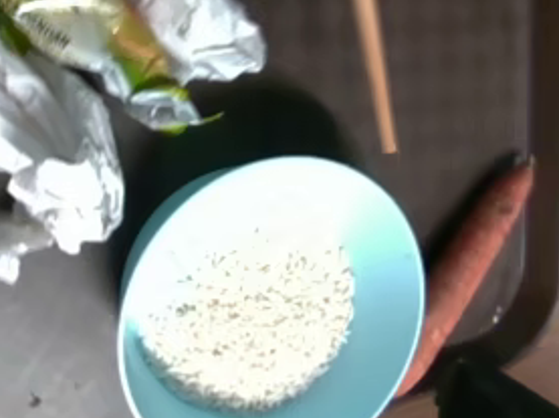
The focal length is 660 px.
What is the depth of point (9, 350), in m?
0.246
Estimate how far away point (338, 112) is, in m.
0.280
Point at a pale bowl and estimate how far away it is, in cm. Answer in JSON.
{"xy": [269, 311], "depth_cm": 26.8}
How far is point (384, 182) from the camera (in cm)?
29.4
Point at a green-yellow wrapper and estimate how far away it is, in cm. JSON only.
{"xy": [71, 1], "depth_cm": 19.2}
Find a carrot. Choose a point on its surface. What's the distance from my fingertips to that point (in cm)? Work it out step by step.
Where the fingertips would meet: at (201, 395), depth ~ 9.5 cm
Carrot: at (477, 273), depth ~ 29.3 cm
Ahead = object depth - fingertip depth = 29.3 - 9.5 = 19.8 cm
Right of the fingertips ~ 12.2 cm
Down from the fingertips ~ 1.6 cm
Distance = sqrt(ahead**2 + right**2 + down**2) = sqrt(19.8**2 + 12.2**2 + 1.6**2) = 23.3 cm
